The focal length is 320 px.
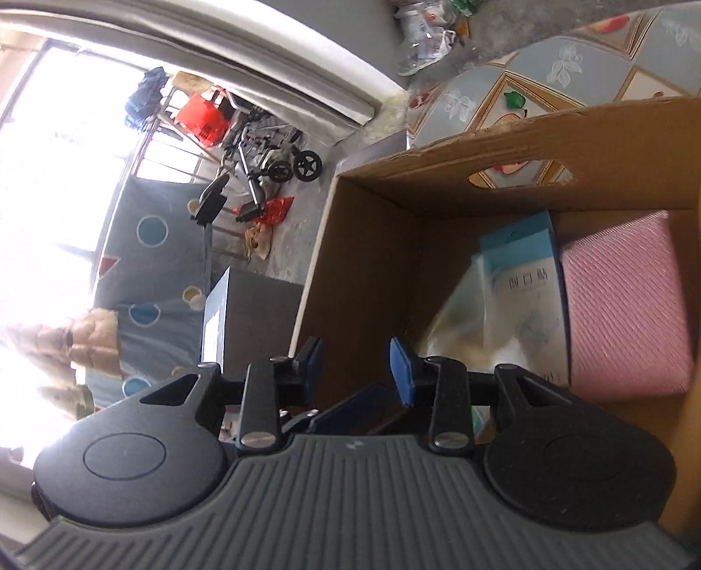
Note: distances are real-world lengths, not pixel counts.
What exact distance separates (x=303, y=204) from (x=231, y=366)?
1018mm

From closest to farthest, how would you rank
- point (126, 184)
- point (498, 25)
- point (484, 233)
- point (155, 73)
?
point (484, 233)
point (498, 25)
point (155, 73)
point (126, 184)

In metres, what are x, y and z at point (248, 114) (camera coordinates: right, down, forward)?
(-0.586, -0.834, 1.593)

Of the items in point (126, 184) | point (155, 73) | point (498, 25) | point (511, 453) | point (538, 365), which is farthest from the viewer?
point (126, 184)

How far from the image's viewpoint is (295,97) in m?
1.396

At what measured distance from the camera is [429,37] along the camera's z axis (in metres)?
1.181

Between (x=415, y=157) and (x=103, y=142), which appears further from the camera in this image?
(x=103, y=142)

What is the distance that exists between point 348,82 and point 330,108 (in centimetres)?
17.8

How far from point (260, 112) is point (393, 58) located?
777 mm

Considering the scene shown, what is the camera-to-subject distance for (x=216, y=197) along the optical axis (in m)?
1.817

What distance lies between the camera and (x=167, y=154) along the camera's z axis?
6.804 feet

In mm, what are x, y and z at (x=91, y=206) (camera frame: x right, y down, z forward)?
(-1951, -445, 1818)

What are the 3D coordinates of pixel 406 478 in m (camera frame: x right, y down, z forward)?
(0.009, 0.037, 0.048)

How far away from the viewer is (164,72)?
157.7 centimetres

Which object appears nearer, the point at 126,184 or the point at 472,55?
the point at 472,55

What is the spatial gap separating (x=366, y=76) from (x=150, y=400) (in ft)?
5.060

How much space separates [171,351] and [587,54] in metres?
2.505

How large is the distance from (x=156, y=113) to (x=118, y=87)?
0.656 meters

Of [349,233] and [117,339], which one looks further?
[117,339]

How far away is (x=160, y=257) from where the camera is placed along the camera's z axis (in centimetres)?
200.0

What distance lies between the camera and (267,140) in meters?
1.713

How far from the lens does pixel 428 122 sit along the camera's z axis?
0.426 meters

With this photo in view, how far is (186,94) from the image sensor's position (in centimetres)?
191.7
